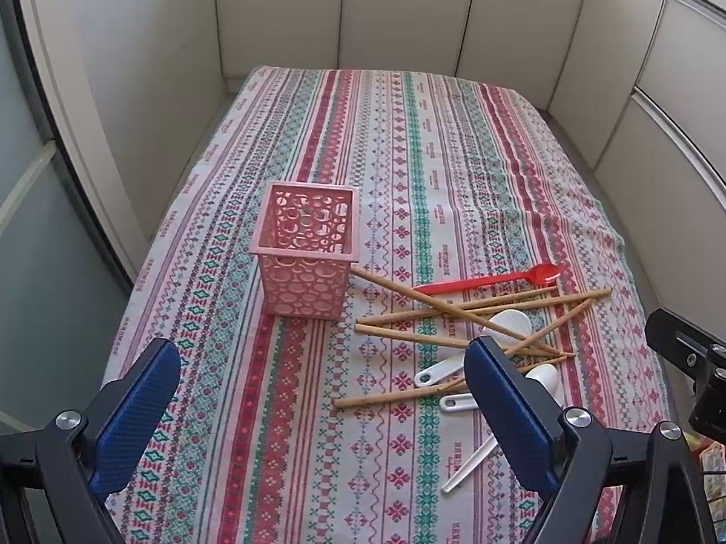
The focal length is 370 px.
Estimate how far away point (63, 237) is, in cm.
35.8
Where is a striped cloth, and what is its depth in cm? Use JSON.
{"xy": [262, 485], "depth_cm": 23.7}
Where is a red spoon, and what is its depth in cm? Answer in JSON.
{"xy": [541, 275], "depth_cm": 37.2}
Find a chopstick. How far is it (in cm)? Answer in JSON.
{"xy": [444, 307], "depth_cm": 33.8}
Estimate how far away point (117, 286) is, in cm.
49.2
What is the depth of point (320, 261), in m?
0.269
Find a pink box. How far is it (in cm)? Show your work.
Pixel: (306, 233)
Edges: (298, 316), (310, 183)
Apparent span = sqrt((310 - 298)^2 + (316 - 183)^2) = 134 px
Physical span: about 11.8 cm
Distance = focal length * physical span / apparent span = 370 * 11.8 / 134 = 32.6 cm
